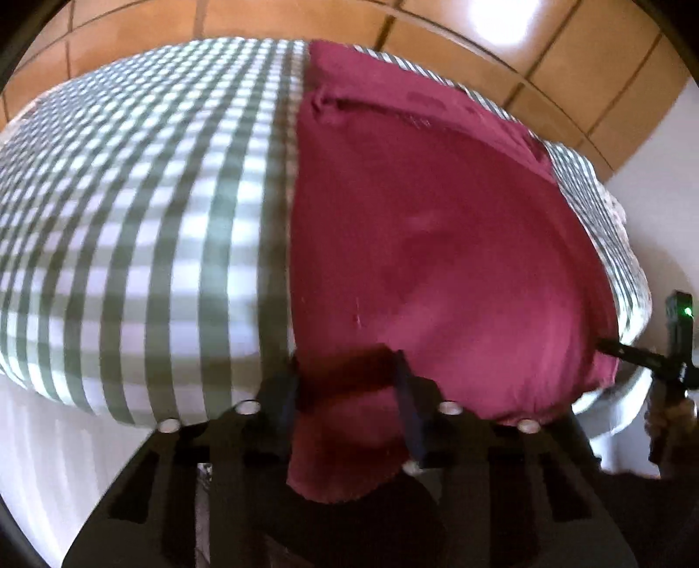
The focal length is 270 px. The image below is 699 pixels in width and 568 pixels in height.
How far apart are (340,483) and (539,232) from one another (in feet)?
0.855

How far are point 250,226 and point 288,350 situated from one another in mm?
71

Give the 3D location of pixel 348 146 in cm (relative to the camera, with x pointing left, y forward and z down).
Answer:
(0.0, 18.4, -11.1)

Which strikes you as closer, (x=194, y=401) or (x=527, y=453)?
(x=527, y=453)

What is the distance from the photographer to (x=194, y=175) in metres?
0.146

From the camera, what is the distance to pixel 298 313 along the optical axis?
121mm

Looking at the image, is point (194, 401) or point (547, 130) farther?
point (547, 130)

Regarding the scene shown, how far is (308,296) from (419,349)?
0.058 meters

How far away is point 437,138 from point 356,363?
24.1 centimetres

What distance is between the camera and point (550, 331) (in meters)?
0.158

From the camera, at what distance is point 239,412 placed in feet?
0.242

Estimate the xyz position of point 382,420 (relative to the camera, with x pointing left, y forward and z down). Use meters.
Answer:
(-0.015, 0.111, 0.056)

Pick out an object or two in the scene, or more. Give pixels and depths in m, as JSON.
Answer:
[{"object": "green-checked bedcover", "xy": [131, 219], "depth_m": 0.120}, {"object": "maroon garment", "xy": [437, 227], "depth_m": 0.165}]

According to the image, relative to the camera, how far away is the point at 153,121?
0.165 meters

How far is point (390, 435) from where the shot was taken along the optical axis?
0.359ft

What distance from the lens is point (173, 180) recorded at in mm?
140

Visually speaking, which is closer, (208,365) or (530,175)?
(208,365)

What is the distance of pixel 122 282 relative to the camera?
104 mm
